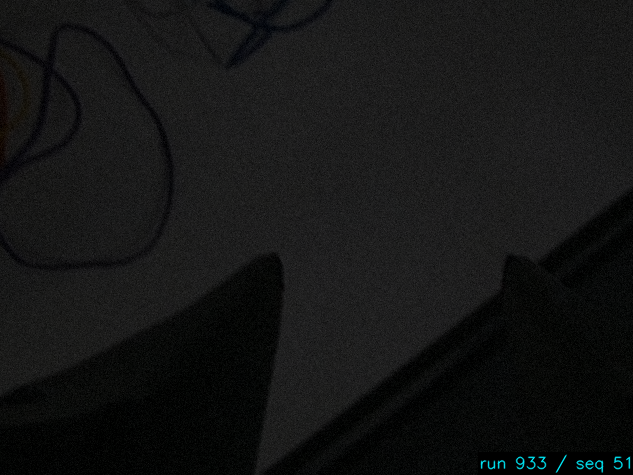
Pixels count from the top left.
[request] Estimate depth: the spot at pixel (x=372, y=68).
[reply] I'd estimate 27.2 centimeters.
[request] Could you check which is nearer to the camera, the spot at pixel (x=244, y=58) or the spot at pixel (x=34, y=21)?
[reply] That would be the spot at pixel (x=34, y=21).
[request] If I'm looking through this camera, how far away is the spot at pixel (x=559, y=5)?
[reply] Estimated at 30.5 centimeters.
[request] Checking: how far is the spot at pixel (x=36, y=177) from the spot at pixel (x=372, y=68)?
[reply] About 13.3 centimeters apart.
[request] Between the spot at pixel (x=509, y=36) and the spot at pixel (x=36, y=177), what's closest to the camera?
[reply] That would be the spot at pixel (x=36, y=177).
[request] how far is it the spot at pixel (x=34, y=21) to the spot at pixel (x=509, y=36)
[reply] Around 20.0 centimeters, point to point.
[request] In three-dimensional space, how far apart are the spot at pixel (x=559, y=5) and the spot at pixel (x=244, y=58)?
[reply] Around 16.4 centimeters, point to point.
